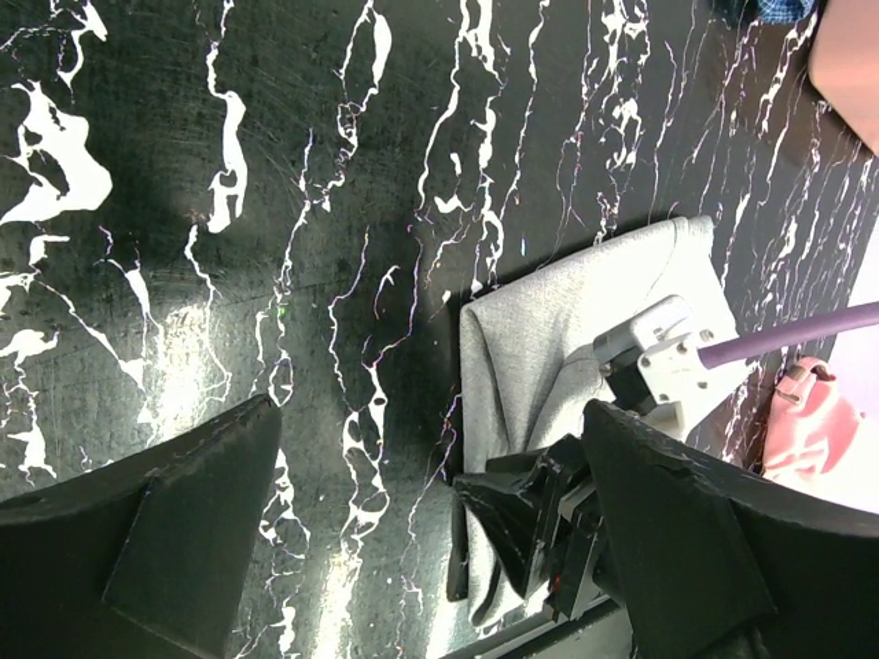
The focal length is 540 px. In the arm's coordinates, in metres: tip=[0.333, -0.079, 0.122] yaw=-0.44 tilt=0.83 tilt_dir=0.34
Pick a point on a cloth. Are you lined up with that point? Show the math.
Cloth: pixel (529, 367)
Going straight down, the gripper lands at: (279, 314)
Offset right in the picture ≈ 0.146 m
Offset up in the picture ≈ -0.054 m
Picture right, in the arm's axes = (cos(yaw), sin(yaw)) = (cos(-0.44), sin(-0.44)) = (0.905, -0.426)
Picture up, in the arm's axes = (-sin(yaw), cos(yaw)) = (0.426, 0.905)
Move = offset right × picture right + offset up × picture up = 0.146 × (0.905, -0.426) + (-0.054) × (0.426, 0.905) = (0.109, -0.111) m
New position = tip + move = (0.333, -0.079) + (0.109, -0.111) = (0.442, -0.190) m
Length of the move = √(0.109² + (-0.111)²) = 0.156 m
Lined up (within 0.02 m)? 0.156 ≥ 0.02, so no
